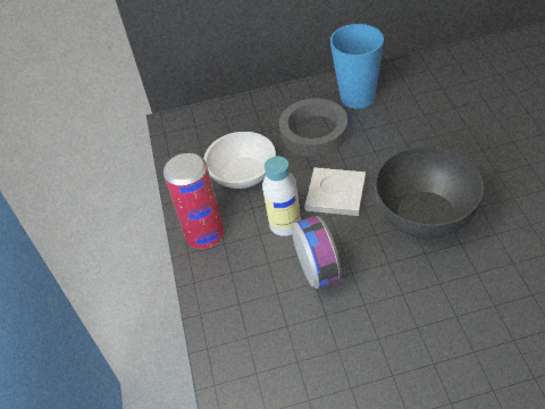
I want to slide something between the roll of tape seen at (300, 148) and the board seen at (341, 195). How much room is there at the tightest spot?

approximately 3.3 cm

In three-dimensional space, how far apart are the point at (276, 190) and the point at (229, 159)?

approximately 17.8 cm

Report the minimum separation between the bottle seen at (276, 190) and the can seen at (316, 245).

approximately 2.9 cm

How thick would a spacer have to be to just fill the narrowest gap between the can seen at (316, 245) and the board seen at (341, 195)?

approximately 6.0 cm

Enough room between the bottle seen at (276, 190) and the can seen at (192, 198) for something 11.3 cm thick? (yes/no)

no

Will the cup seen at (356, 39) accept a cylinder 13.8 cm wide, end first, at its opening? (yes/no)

no

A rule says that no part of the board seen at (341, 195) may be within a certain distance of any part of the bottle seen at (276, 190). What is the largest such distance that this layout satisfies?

approximately 1.3 cm

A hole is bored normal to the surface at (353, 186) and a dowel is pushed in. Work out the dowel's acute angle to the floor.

approximately 90 deg

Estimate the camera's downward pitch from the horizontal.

approximately 49 deg

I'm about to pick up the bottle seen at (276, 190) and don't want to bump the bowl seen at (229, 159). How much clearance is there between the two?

approximately 4.3 cm

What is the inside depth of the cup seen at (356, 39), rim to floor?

approximately 10.5 cm

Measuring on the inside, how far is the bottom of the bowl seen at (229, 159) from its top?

approximately 3.0 cm

